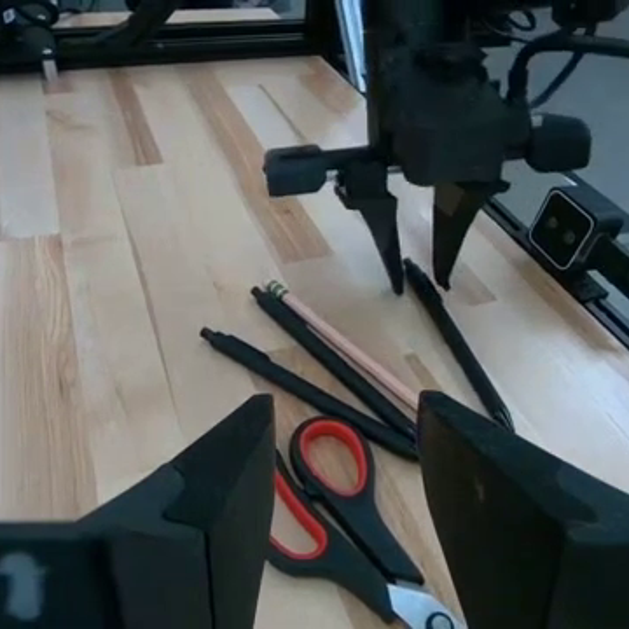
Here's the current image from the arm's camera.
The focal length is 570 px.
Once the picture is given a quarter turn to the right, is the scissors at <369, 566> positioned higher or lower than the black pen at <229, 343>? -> Lower.
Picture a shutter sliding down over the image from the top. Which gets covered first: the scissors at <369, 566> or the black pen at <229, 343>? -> The black pen.
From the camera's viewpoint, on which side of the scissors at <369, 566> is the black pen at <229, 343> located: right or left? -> Left.
